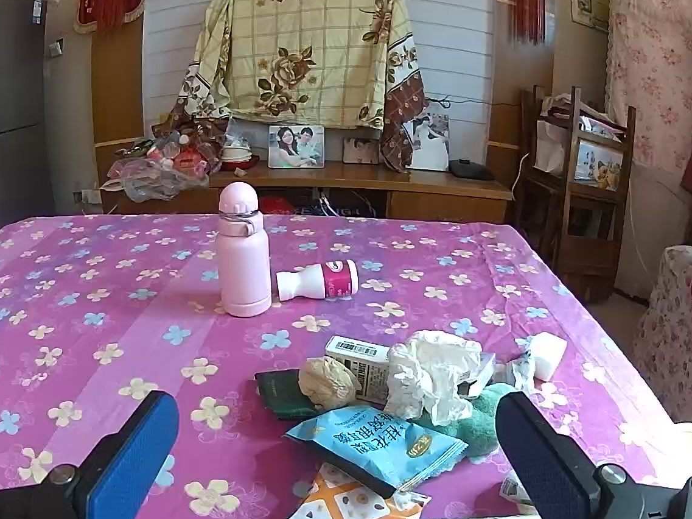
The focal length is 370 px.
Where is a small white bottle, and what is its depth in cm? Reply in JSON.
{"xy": [330, 279], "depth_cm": 50.0}
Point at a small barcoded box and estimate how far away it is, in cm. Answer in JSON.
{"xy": [367, 359], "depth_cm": 33.1}
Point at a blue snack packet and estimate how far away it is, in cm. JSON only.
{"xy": [377, 448], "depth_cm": 25.7}
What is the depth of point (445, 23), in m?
1.391
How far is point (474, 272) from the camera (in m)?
0.616
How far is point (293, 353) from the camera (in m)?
0.417
